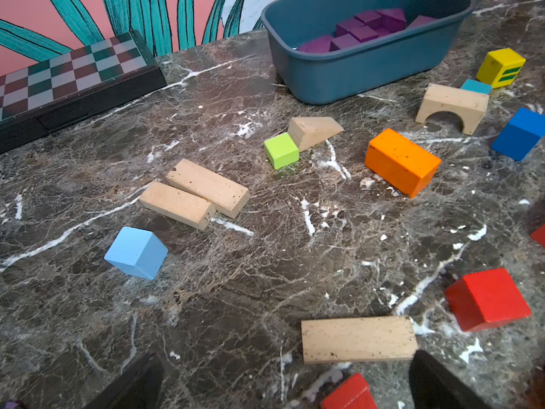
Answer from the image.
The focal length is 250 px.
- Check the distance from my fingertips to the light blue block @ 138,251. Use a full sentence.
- The light blue block @ 138,251 is located 6.3 in from the end effector's fingertips.
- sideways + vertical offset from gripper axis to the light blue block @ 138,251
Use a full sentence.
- The alignment correction needed for the light blue block @ 138,251 in the tool frame is 4.6 in left and 1.0 in down.
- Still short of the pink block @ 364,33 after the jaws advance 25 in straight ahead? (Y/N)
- N
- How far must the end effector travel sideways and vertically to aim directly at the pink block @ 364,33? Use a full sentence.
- Depth aside, aligning with the pink block @ 364,33 needs a move of 4.4 in right and 5.7 in up.
